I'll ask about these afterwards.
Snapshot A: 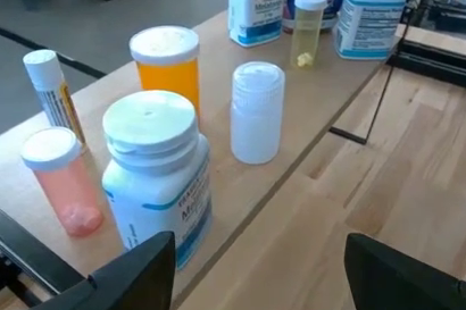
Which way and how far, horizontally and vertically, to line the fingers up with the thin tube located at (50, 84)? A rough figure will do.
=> left 12 cm, up 4 cm
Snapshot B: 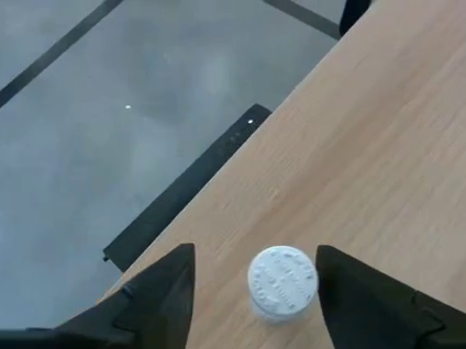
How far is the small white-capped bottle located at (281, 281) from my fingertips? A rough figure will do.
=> about 2 cm
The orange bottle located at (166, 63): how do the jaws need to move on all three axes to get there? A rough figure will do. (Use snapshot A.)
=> left 5 cm, up 5 cm, forward 15 cm
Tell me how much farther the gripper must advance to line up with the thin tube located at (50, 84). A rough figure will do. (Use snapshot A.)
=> about 13 cm
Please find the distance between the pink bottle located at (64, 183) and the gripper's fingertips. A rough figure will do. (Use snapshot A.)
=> about 12 cm
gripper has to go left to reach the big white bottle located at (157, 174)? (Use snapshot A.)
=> yes
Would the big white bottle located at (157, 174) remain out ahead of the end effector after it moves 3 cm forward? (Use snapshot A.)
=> yes
